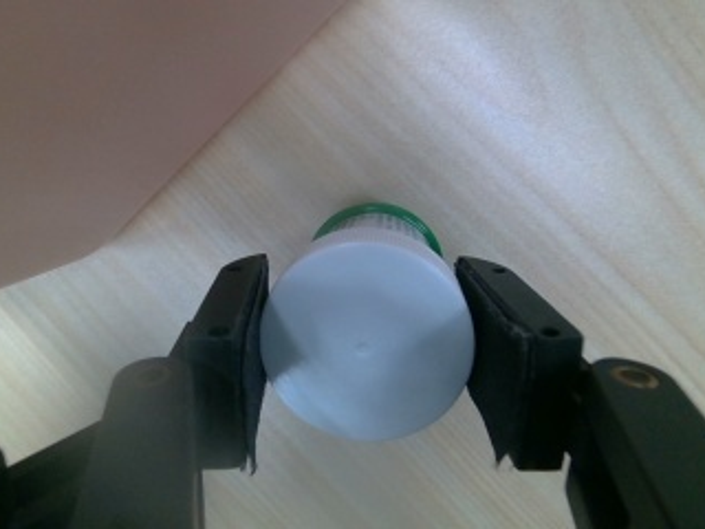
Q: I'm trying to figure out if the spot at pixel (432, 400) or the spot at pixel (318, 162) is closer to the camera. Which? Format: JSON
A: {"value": "spot at pixel (432, 400)"}
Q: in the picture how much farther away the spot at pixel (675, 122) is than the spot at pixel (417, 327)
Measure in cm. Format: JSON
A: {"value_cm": 5.2}
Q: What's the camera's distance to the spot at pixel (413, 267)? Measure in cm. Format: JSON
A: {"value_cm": 8.1}
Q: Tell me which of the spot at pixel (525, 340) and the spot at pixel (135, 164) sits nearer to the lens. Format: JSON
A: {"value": "spot at pixel (525, 340)"}
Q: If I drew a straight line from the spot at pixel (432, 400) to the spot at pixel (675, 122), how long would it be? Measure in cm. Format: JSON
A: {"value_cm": 10.7}
